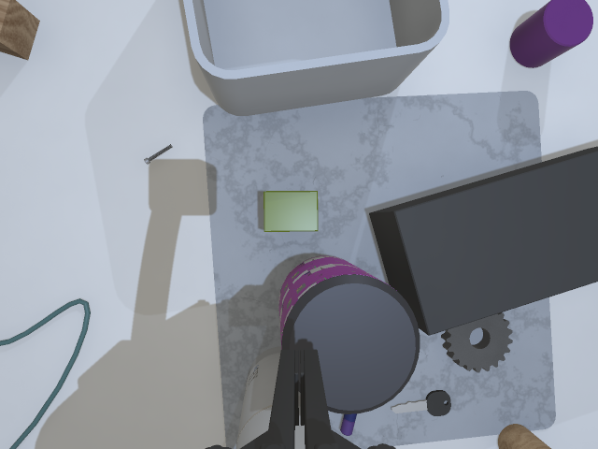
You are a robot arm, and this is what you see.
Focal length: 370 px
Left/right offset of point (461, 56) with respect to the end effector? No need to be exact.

13 cm right.

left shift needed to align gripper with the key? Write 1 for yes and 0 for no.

0

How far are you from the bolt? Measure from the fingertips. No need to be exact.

21 cm.

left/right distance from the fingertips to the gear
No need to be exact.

15 cm right.

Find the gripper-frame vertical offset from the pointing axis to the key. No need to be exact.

13 cm down.

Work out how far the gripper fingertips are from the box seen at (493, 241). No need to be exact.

17 cm.

